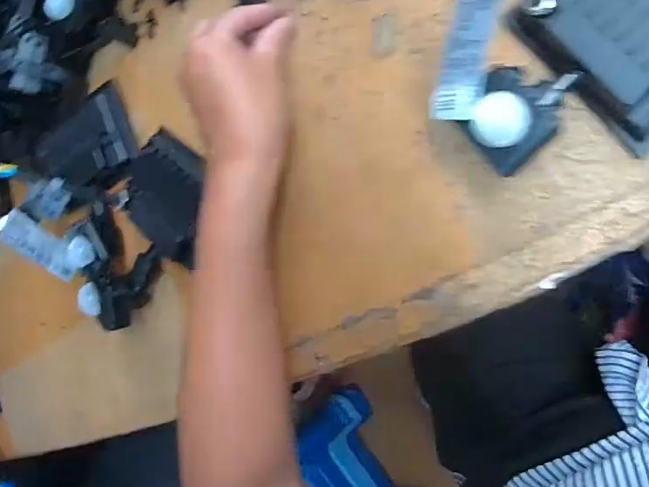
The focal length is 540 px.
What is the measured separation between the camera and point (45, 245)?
0.395 meters

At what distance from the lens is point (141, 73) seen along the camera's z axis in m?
0.411

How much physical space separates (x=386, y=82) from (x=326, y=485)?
85.0cm

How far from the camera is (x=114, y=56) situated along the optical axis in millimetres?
427

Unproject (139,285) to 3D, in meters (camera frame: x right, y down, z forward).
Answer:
(-0.135, 0.033, 0.372)

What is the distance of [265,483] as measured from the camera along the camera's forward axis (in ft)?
0.912

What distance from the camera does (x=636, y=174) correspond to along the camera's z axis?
0.231m

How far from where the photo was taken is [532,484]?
1.078 ft

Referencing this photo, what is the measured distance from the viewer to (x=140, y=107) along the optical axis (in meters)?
0.413

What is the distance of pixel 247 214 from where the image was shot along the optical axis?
11.40 inches

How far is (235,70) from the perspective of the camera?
0.946 ft

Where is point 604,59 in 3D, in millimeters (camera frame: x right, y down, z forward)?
(132, -87, 219)

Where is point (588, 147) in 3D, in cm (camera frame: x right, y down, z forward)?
(13.4, -4.7, 24.7)
